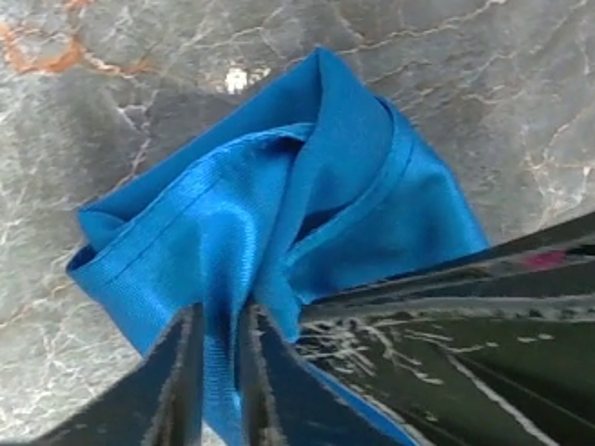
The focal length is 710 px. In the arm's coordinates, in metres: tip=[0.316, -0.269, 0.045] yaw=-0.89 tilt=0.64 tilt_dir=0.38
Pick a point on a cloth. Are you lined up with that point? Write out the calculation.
Cloth: at (312, 196)
Where the gripper would land if it went straight down: (220, 323)
Error right in the picture ≈ 0.021 m
Error up in the picture ≈ 0.024 m
Picture right, in the arm's axes = (cos(yaw), sin(yaw)) = (cos(-0.89), sin(-0.89)) = (0.629, -0.777)
Picture up, in the arm's axes = (-sin(yaw), cos(yaw)) = (0.777, 0.629)
Move = error right · picture right + error up · picture up = 0.021 · (0.629, -0.777) + 0.024 · (0.777, 0.629) = (0.032, -0.001) m
Goal = tip + move = (0.316, -0.269) + (0.032, -0.001) = (0.348, -0.270) m
Length of the move = √(0.032² + (-0.001)²) = 0.032 m
Lined up (within 0.02 m)? 0.032 ≥ 0.02, so no
